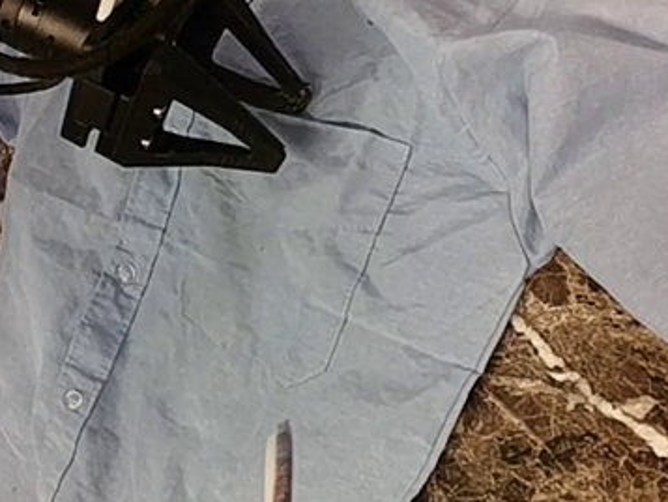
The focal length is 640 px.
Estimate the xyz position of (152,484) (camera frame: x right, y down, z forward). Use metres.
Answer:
(-0.099, 0.129, 0.328)

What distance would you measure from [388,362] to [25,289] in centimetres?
26.0

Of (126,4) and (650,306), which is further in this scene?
(126,4)

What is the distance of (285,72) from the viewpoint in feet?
1.042

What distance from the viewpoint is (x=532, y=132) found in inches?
9.47

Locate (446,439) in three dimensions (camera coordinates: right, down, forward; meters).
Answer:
(0.046, 0.075, 0.248)

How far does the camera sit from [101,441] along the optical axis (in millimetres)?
353

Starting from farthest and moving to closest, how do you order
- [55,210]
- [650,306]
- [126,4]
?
[55,210], [126,4], [650,306]

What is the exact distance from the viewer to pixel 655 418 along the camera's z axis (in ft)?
0.695

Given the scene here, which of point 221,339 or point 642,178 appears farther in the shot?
point 221,339

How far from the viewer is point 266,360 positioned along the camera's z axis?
1.011 ft

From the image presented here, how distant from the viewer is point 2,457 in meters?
0.397

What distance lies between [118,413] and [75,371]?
39 millimetres

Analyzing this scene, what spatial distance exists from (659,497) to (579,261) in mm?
93

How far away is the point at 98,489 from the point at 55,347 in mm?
93

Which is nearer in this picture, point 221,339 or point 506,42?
point 506,42

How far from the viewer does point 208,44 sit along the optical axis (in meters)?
0.311

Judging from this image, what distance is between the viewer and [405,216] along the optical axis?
285mm

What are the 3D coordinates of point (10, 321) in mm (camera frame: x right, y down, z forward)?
(-228, 49, 411)

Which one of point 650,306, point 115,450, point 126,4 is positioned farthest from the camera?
point 115,450

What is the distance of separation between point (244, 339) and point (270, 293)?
28mm

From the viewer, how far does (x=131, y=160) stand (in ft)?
0.948

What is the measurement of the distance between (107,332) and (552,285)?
25.7 cm
